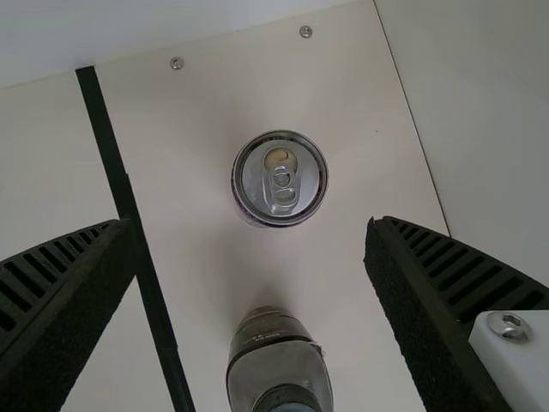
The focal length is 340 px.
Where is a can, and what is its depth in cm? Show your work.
Location: (279, 173)
Opposite edges: (231, 178), (328, 178)
Span in pixels = 328 - 231 = 97 px
Real span ~ 5.6 cm
Depth = focal length * real span / span in pixels = 340 * 5.6 / 97 = 19.6 cm
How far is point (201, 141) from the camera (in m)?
0.339
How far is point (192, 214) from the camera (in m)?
0.334
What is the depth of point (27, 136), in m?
0.325
